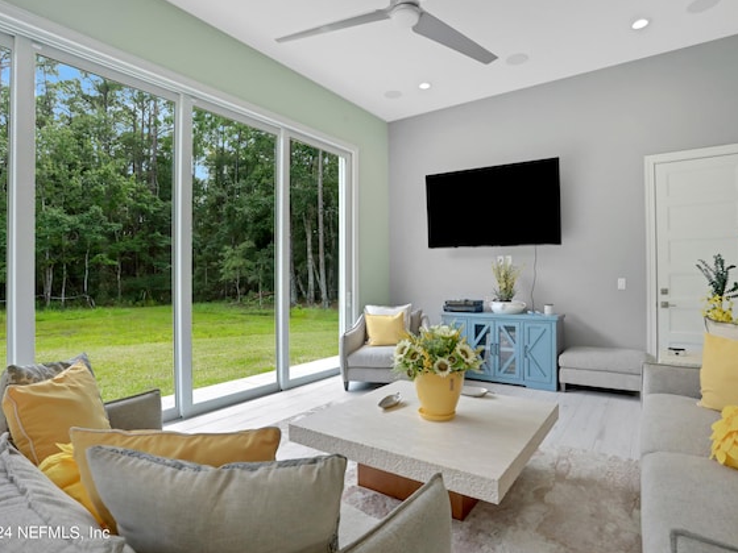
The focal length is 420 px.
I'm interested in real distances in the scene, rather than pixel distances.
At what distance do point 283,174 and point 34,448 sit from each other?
10.8ft

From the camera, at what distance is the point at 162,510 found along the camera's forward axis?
673mm

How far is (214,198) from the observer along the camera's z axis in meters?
3.70

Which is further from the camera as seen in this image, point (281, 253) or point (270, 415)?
point (281, 253)

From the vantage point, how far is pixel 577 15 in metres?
3.23

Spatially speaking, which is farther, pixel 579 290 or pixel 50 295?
pixel 579 290

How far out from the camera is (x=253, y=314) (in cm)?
405

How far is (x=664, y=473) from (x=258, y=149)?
12.8 ft

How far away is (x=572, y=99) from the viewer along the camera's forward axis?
14.3ft

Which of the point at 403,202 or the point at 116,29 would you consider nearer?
the point at 116,29

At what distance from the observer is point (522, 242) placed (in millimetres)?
4476

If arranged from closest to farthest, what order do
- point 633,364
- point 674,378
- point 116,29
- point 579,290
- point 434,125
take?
point 674,378
point 116,29
point 633,364
point 579,290
point 434,125

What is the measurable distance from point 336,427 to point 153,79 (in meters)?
2.87

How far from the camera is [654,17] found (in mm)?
3268

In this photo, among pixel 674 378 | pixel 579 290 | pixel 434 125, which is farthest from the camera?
pixel 434 125

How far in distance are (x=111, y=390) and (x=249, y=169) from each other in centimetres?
219

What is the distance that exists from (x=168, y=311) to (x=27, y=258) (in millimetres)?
976

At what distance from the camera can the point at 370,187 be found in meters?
5.34

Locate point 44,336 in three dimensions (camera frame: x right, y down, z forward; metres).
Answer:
(-2.06, 0.38, 2.74)

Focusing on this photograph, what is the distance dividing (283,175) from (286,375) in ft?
6.63

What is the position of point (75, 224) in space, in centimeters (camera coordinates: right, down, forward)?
(-198, -35, 291)

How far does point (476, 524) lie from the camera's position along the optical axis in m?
1.84

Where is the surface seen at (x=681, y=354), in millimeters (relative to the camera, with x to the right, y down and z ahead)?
(2265, 567, 2923)
